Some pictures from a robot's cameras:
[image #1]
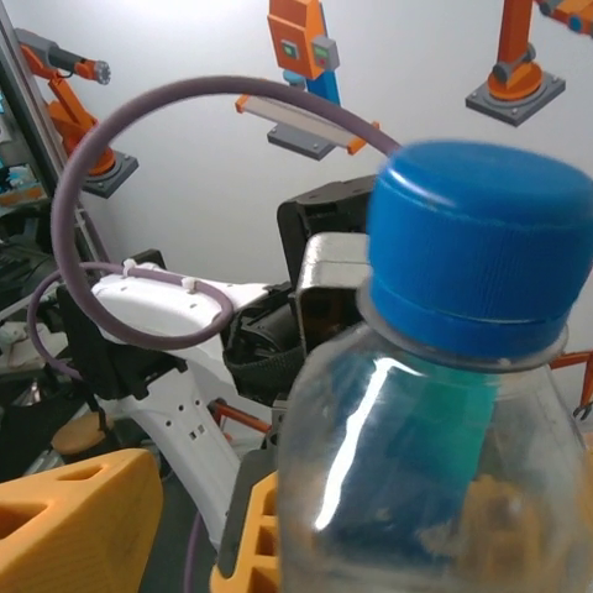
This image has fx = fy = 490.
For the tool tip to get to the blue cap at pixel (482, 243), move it 1.3 centimeters right, 5.2 centimeters up and 1.5 centimeters back.
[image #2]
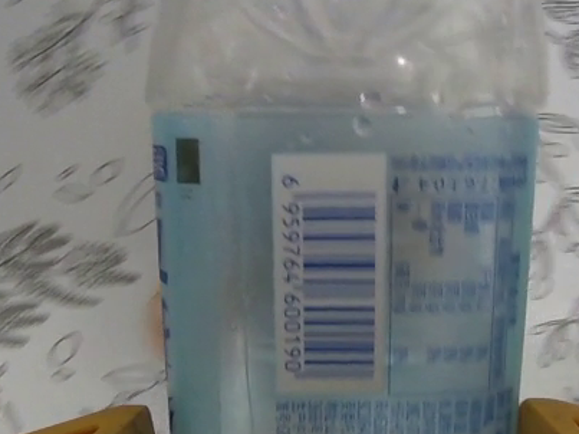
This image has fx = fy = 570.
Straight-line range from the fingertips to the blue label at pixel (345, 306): 2.9 centimeters.
